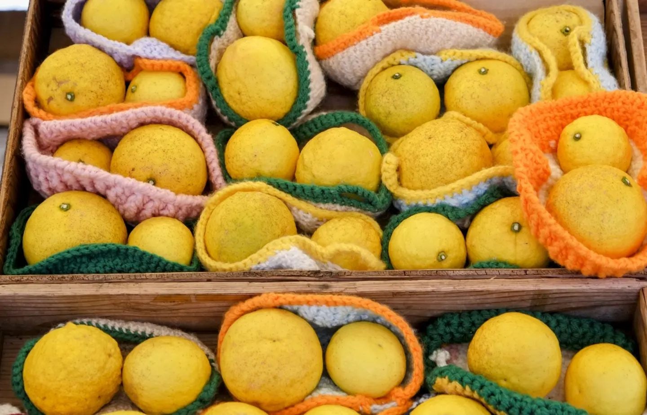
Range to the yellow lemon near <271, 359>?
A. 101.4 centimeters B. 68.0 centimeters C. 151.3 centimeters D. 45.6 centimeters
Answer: B.
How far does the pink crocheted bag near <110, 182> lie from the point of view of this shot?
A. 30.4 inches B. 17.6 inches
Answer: A.
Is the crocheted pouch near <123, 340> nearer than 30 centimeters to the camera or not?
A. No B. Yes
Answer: A.
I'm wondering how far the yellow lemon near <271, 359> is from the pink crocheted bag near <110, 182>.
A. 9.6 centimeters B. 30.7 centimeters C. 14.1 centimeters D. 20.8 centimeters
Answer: D.
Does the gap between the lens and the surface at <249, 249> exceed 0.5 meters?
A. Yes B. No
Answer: A.
